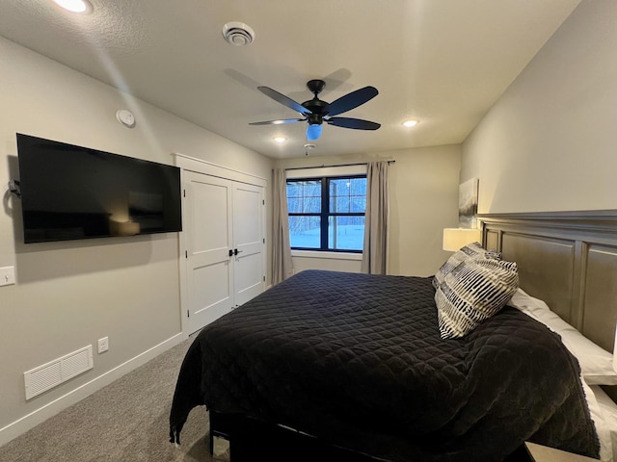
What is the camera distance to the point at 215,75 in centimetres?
203

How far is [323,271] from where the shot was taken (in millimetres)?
3037

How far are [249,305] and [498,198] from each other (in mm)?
2343

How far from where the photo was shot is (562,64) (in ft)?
4.72

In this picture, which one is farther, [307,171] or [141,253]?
[307,171]

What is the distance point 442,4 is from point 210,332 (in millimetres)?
2224

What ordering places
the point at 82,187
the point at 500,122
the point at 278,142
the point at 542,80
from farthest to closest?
the point at 278,142, the point at 500,122, the point at 82,187, the point at 542,80

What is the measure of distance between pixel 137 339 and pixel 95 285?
0.70 m

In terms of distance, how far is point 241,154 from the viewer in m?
4.00

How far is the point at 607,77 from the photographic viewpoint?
44.0 inches

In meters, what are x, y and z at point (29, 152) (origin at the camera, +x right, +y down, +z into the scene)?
(-1.78, -0.50, 1.64)

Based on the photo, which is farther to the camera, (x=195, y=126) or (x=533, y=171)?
(x=195, y=126)

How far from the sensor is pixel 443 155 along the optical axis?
4.00m

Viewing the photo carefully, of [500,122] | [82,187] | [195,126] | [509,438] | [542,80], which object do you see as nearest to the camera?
[509,438]

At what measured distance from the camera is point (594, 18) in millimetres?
1219

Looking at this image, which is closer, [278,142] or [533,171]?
[533,171]

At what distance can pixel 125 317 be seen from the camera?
2385mm

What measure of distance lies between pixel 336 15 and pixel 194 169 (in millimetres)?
2295

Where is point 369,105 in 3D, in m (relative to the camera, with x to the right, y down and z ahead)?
(0.61, -1.25, 2.56)

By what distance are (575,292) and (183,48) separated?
8.74ft

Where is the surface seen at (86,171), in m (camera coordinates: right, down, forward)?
(-1.69, -0.45, 1.96)

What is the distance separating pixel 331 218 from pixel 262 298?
304cm

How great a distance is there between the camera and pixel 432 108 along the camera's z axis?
2.64m
